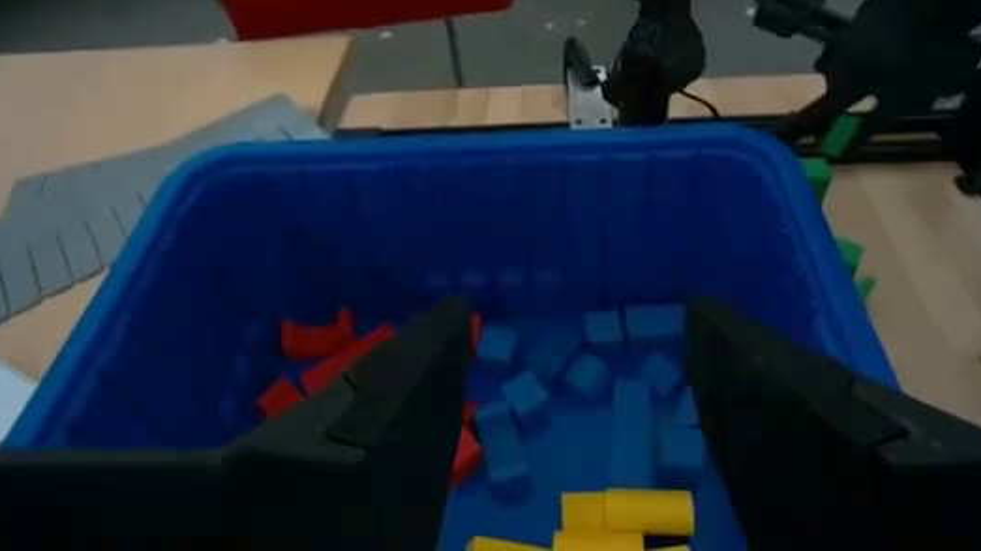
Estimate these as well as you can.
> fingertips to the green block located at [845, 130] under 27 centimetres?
No
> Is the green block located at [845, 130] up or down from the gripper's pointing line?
Down
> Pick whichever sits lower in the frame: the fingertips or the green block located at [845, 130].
The fingertips
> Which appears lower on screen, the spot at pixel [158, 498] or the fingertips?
The spot at pixel [158, 498]
